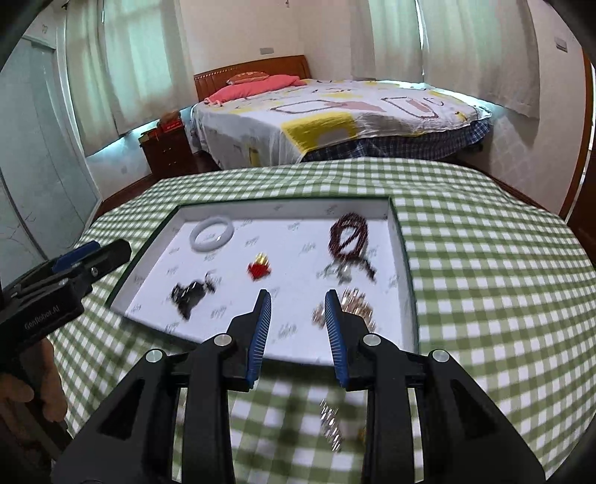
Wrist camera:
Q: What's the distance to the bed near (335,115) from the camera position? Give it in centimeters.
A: 55.8 cm
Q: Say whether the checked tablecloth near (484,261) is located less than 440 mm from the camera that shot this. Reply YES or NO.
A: YES
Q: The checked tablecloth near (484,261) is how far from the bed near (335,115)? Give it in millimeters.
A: 517 mm
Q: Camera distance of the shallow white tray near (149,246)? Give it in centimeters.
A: 28.5 cm
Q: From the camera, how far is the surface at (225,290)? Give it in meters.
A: 0.244 m
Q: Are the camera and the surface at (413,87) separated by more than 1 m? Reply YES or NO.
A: YES
